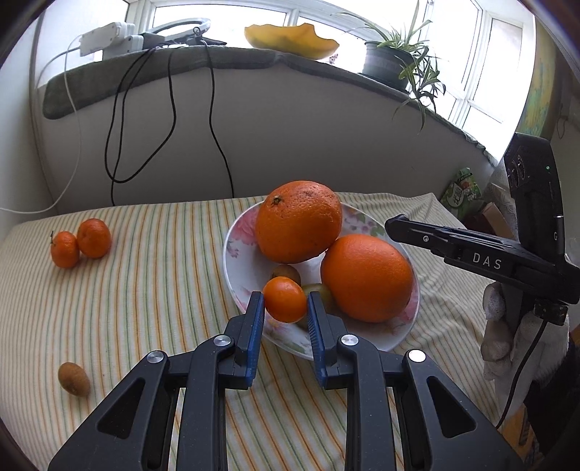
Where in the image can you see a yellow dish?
[290,36]

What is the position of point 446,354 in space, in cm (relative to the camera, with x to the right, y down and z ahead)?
(15.9, 11.2, 15.7)

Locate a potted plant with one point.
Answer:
[389,61]

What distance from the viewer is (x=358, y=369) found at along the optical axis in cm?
6.2

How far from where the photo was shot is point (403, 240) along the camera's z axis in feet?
0.564

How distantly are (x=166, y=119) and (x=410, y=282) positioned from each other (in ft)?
1.250

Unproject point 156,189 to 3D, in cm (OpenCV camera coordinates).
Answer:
(-24.2, -9.6, 35.7)

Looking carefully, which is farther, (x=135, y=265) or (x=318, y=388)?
(x=135, y=265)

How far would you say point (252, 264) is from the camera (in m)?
0.178

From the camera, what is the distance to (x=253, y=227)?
200mm

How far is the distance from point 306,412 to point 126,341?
13.9 centimetres

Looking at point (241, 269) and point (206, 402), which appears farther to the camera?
point (241, 269)

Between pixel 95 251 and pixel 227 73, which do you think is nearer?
pixel 95 251

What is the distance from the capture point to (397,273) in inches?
5.37

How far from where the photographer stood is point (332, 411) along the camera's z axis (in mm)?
118

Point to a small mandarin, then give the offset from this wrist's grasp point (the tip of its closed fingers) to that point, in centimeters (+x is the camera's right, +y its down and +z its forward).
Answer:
(284, 298), offset (-0.1, -0.3, -0.9)

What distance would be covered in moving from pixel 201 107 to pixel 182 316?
1.004 feet

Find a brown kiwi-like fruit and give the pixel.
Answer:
[73, 379]

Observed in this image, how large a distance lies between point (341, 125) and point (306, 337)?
1.319 feet

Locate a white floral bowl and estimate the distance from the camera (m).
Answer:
(236,268), 0.160 m

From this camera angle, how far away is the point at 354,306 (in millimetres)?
145

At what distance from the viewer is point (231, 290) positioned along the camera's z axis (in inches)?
5.56
